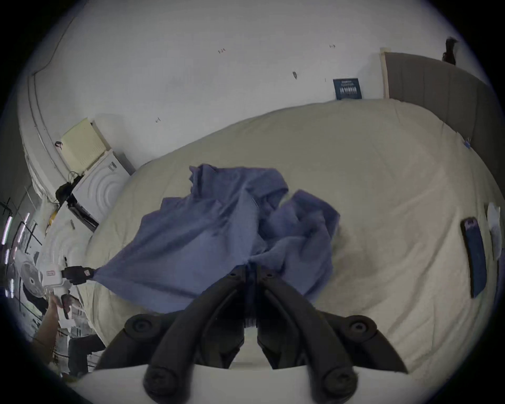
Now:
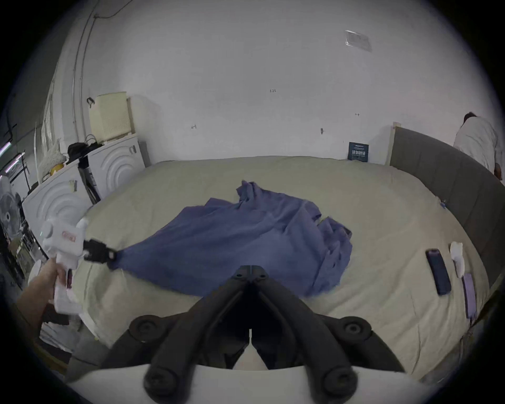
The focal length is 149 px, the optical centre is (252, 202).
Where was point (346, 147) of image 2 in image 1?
[331, 86]
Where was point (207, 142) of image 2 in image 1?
[176, 130]
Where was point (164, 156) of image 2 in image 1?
[144, 159]
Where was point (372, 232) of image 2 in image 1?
[376, 206]
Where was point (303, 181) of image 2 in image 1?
[273, 142]
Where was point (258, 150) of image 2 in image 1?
[228, 119]
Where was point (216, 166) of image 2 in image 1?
[185, 153]
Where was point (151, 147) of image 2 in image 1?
[130, 156]
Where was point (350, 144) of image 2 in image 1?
[335, 81]
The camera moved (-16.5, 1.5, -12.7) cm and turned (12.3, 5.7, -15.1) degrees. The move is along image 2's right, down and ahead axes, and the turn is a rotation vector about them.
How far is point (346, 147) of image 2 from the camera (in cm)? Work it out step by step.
In image 1: (331, 86)
Lens distortion: too large to triangulate
Depth ≈ 92.1 cm
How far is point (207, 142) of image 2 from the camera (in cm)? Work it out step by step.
In image 1: (176, 130)
Lens distortion: too large to triangulate
Depth ≈ 110.3 cm
